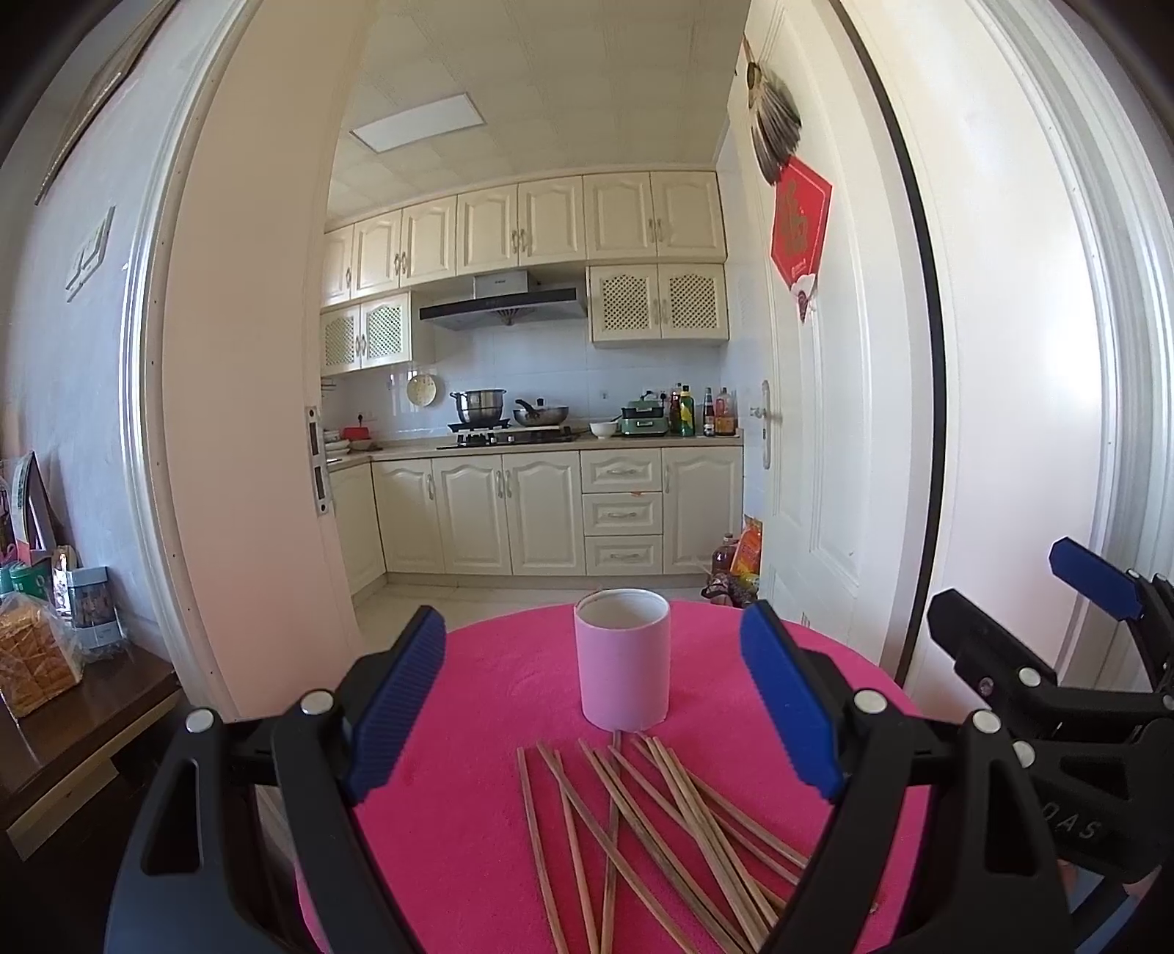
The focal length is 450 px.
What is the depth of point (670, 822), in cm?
24.5
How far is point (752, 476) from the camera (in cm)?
202.3
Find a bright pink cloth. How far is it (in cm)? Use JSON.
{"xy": [483, 807], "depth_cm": 26.2}
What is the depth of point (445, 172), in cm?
192.1
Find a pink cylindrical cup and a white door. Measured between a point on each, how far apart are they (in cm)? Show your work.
Pink cylindrical cup: pixel (624, 662), depth ~ 33.7 cm
White door: pixel (808, 439), depth ~ 89.2 cm
Offset across the image ~ 50.7 cm
Depth offset = 89.2 - 33.7 = 55.5 cm
Total distance = sqrt(offset across the image**2 + depth offset**2) = sqrt(50.7**2 + 55.5**2) = 75.2 cm
